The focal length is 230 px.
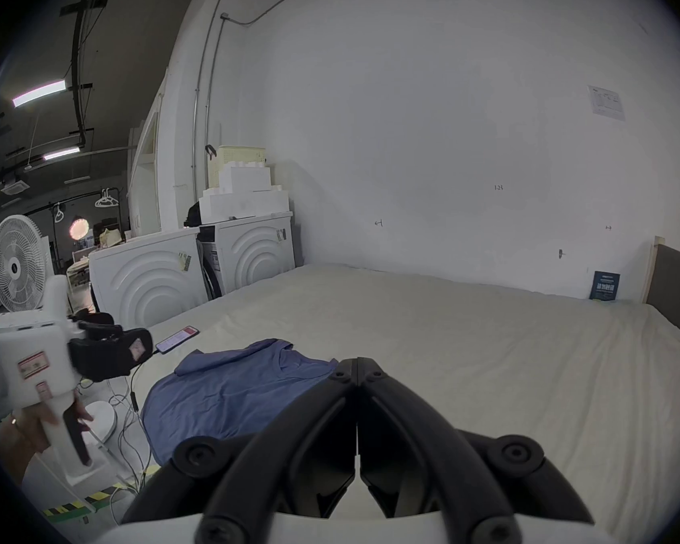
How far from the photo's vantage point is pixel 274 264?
142.4cm

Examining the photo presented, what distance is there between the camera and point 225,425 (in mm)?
349

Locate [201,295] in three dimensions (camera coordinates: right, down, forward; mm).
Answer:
(-710, 122, 1032)

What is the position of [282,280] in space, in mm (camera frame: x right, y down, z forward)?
(-300, 43, 1166)

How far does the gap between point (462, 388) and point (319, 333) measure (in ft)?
1.376

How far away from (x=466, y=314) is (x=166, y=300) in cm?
124.8

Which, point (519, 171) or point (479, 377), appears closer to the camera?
point (479, 377)

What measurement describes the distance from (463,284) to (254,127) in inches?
80.20

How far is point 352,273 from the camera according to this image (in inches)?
47.61

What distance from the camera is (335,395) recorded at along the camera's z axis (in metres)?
0.078

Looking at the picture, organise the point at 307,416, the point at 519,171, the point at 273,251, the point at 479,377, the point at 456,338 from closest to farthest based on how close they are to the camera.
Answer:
the point at 307,416 < the point at 479,377 < the point at 456,338 < the point at 519,171 < the point at 273,251

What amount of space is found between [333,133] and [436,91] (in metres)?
0.680

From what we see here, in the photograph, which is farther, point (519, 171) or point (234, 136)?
point (234, 136)

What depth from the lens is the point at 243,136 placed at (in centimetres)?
179.7

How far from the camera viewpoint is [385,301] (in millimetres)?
852

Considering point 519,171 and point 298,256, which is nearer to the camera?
point 519,171

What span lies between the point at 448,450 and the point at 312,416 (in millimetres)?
43

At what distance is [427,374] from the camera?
453mm

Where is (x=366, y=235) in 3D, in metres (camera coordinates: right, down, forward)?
(0.154, -0.216, 1.332)

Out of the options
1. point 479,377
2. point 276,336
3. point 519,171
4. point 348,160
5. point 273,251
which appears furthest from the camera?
point 273,251

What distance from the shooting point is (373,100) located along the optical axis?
3.451 ft

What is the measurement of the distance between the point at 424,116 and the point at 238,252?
122.9 centimetres

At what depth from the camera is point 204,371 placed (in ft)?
1.635
